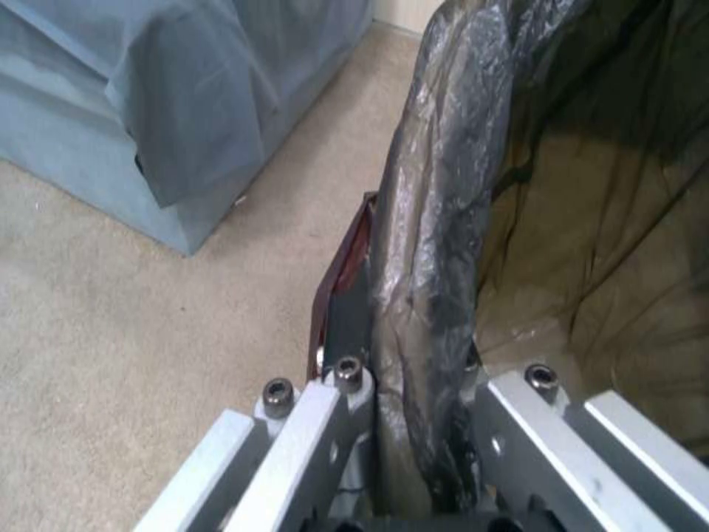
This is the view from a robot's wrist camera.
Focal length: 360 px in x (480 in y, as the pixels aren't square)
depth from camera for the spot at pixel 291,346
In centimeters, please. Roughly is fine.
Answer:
around 49 cm
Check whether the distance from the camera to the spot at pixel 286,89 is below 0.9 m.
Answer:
yep
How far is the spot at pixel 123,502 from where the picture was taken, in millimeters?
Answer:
around 378 mm
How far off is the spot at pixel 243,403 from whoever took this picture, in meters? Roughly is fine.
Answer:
around 0.44 m
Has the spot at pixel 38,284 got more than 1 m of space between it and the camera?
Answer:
nope
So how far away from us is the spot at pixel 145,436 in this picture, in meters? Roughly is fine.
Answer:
around 0.41 m
